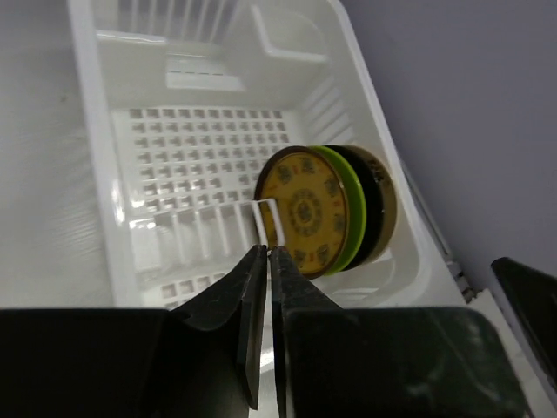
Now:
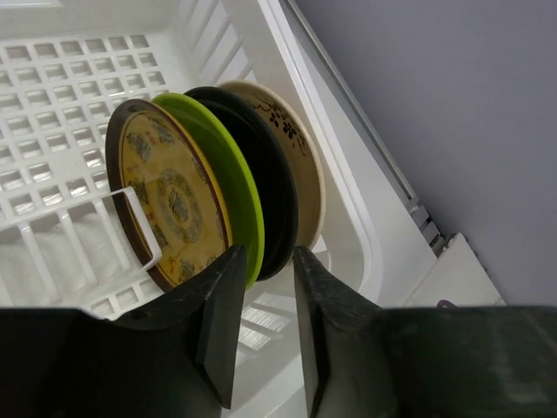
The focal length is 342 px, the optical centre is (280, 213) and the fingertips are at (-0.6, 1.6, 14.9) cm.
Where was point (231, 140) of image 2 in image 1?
[354, 173]
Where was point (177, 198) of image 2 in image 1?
[305, 207]
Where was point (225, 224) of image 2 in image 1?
[347, 221]
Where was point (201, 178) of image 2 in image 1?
[329, 194]
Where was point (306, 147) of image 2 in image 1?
[390, 187]
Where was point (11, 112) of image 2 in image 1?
[204, 146]
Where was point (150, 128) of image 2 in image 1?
[298, 163]
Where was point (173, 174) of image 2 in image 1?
[306, 192]
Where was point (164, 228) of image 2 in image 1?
[286, 226]
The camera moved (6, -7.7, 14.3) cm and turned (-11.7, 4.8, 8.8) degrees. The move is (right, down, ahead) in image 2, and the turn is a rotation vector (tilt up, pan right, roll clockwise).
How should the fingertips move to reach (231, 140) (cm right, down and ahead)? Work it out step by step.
Same point in image 1: (354, 173)
Lens distortion: small
Corrected for the turn = (354, 173) rotated by (11.7, -4.8, -8.8) degrees = (315, 91)
Disparity in x = 315 - 231 = 84 px
Pixels from centre = 315 - 280 = 35 px
Depth = (focal length × move right - pixels from centre × move ahead) / disparity = (342 × 6 - 35 × 14.3) / 84 = (2052 - 500.5) / 84 = 1551.5 / 84 = 18.5 cm
Right of the camera = (x - centre x) × depth / focal length = (231 - 280) × 18.5 / 342 = -2.7 cm
Down from the camera = (y - centre y) × depth / focal length = (140 - 213) × 18.5 / 342 = -3.9 cm
From the fingertips = (right, down, depth) - fingertips = (-2.7, -3.9, 18.5) - (-0.6, 1.6, 14.9) = (-2.1, -5.5, 3.6) cm
Between the fingers? no
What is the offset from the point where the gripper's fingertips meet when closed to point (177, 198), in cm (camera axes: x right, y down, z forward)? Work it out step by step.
Same point in image 1: (305, 207)
Lens distortion: small
Corrected for the turn = (305, 207) rotated by (11.7, -4.8, -8.8) degrees = (270, 135)
Disparity in x = 270 - 177 = 93 px
Pixels from centre = 270 - 280 = -10 px
Depth = (focal length × move right - pixels from centre × move ahead) / disparity = (342 × 6 - (-10) × 14.3) / 93 = (2052 - (-143)) / 93 = 2195 / 93 = 23.6 cm
Right of the camera = (x - centre x) × depth / focal length = (177 - 280) × 23.6 / 342 = -7.1 cm
Down from the camera = (y - centre y) × depth / focal length = (198 - 213) × 23.6 / 342 = -1.0 cm
From the fingertips = (right, down, depth) - fingertips = (-7.1, -1.0, 23.6) - (-0.6, 1.6, 14.9) = (-6.5, -2.6, 8.7) cm
Between the fingers? no
